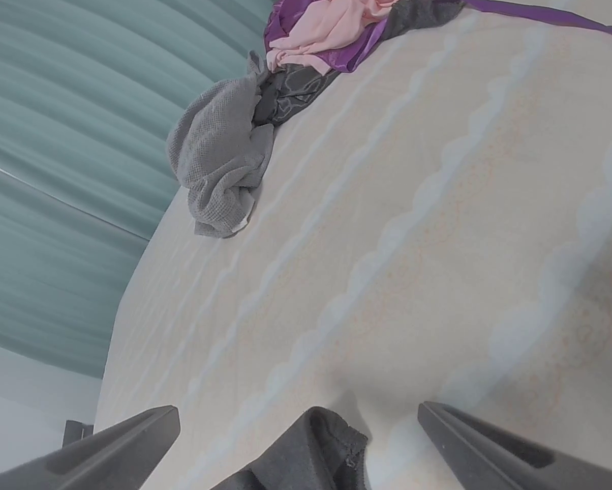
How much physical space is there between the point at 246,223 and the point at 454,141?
0.713ft

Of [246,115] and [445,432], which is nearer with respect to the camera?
[445,432]

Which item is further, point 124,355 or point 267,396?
point 124,355

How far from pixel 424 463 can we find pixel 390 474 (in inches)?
0.62

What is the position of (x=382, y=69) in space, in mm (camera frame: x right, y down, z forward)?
(76, -173, 234)

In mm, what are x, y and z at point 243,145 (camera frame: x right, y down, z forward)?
(-80, -131, 335)

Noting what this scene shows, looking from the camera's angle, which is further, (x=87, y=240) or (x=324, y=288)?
(x=87, y=240)

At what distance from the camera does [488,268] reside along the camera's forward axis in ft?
0.311

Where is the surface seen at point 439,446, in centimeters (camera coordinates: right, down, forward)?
(4.6, 6.5, 6.7)

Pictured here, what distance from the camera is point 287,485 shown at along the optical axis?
9.1 cm

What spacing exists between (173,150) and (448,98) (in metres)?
0.342

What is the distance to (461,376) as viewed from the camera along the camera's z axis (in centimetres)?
8.3

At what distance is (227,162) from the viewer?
0.312m

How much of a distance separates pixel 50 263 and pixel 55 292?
25.4cm

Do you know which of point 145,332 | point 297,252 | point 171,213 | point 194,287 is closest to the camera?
point 297,252

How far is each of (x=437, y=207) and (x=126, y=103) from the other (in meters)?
1.551

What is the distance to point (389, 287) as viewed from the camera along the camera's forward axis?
0.414ft

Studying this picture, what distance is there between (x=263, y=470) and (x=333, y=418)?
0.053 m

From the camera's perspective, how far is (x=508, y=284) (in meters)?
0.086

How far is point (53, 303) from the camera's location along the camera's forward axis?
1.392 meters

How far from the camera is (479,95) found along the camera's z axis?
0.441 feet

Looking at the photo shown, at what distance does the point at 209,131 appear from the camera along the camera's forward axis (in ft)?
1.002

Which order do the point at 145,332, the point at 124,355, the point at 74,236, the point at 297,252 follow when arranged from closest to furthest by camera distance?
the point at 297,252, the point at 145,332, the point at 124,355, the point at 74,236
